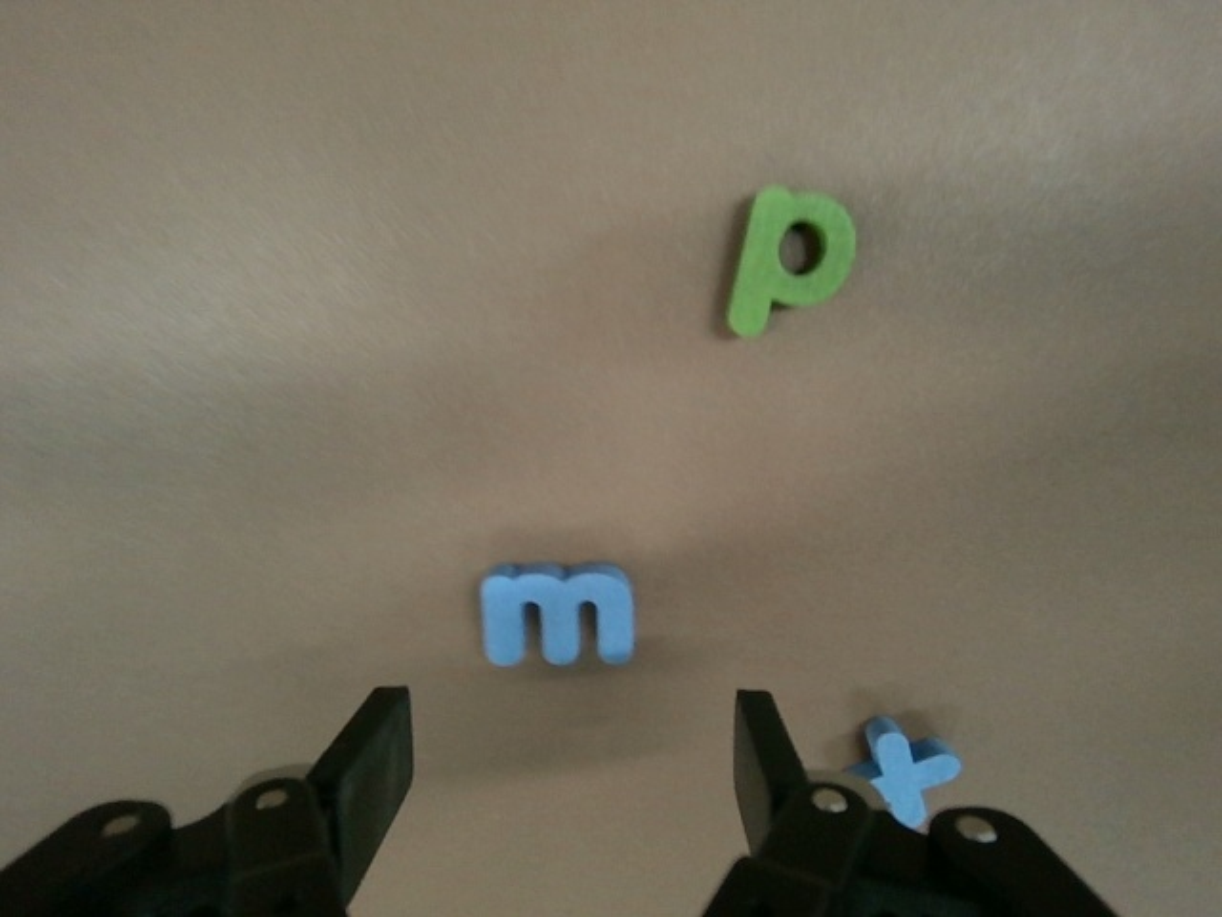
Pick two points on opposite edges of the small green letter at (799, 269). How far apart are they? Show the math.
Actual span ≈ 2.3 cm
Edge pixels: (742, 256), (844, 280)
Apparent span = √((844 − 742)² + (280 − 256)²) = 105 px
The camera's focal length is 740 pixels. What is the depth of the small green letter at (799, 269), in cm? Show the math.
Distance = focal length × actual span / apparent span = 740 × 2.3 / 105 = 16.2 cm
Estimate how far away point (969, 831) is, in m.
0.101
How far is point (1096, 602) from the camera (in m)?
0.189
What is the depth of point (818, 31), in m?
0.158
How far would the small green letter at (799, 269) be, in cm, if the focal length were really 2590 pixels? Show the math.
Distance = focal length × actual span / apparent span = 2590 × 2.3 / 105 = 56.7 cm
